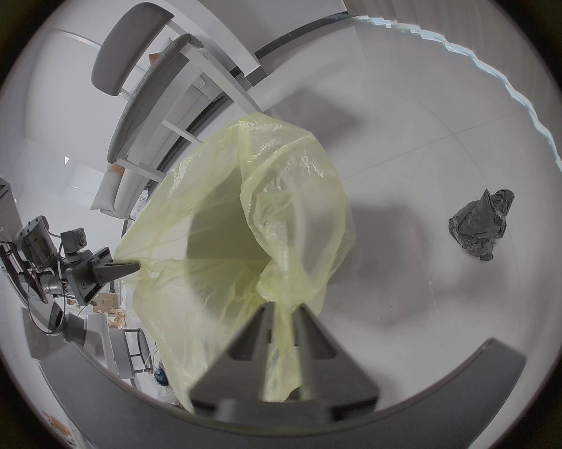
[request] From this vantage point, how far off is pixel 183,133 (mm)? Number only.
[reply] 581
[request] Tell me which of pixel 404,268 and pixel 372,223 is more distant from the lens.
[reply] pixel 372,223
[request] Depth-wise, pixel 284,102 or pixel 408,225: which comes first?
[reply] pixel 408,225
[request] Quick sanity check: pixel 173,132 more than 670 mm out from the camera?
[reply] Yep.
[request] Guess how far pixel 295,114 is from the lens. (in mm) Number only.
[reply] 527
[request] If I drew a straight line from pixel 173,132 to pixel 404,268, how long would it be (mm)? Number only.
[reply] 1572
